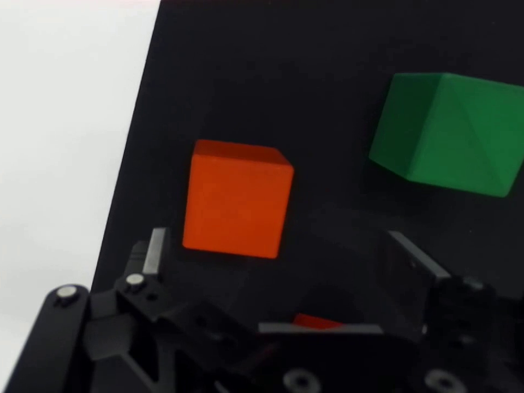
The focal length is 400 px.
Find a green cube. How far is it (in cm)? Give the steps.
Location: (465, 136)
Edges: (448, 188), (469, 77)
Size in pixels = √((469 - 448)² + (188 - 77)²) = 113 px
Actual size ≈ 5.0 cm
Distance = focal length × actual size / size in pixels = 400 × 5.0 / 113 = 17.7 cm
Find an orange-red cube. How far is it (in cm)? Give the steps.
Location: (238, 200)
Edges: (187, 193), (287, 205)
Size in pixels = √((287 - 187)² + (205 - 193)²) = 101 px
Actual size ≈ 4.9 cm
Distance = focal length × actual size / size in pixels = 400 × 4.9 / 101 = 19.4 cm
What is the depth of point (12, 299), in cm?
29.5
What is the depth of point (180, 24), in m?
0.226
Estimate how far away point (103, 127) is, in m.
0.250
